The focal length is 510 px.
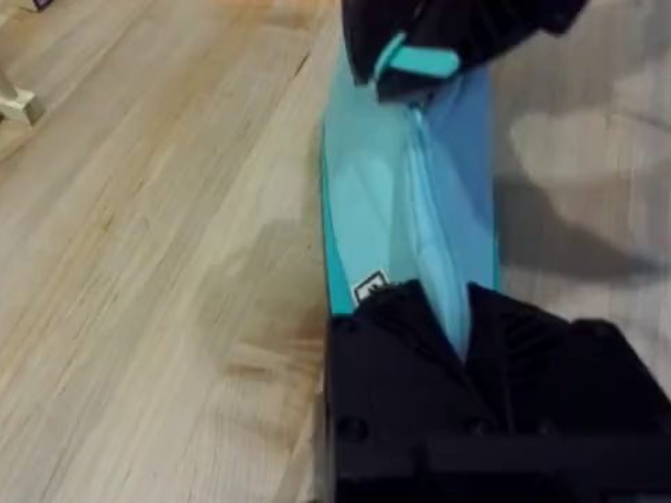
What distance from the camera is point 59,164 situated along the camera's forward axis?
31.1 cm

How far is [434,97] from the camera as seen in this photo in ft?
0.65

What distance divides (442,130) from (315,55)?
0.672ft

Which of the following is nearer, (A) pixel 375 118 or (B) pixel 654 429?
(B) pixel 654 429

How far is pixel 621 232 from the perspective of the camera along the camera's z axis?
299 millimetres

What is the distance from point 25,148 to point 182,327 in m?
0.17

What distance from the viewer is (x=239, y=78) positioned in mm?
356

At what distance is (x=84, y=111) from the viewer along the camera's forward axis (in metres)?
0.34

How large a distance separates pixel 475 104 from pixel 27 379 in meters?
0.24

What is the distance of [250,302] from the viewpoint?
0.878 ft

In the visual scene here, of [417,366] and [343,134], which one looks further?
[343,134]

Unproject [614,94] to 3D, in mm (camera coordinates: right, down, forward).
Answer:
(192, -108, 358)

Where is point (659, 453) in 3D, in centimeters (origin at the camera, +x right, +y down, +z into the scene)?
(6.4, 4.0, 10.2)

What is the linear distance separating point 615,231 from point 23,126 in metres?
0.37

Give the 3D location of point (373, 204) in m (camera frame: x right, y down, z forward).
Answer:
(0.015, -0.019, 0.204)

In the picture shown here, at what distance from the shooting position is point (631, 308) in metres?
0.27

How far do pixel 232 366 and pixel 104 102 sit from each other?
0.689ft

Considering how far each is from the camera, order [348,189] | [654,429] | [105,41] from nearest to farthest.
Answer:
[654,429] < [348,189] < [105,41]

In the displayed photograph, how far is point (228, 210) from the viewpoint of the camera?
0.30 metres

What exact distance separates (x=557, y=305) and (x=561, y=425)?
0.16 meters

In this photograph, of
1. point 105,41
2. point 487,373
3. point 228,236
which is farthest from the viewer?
point 105,41

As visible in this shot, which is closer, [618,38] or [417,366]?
[417,366]

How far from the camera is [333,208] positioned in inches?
8.61
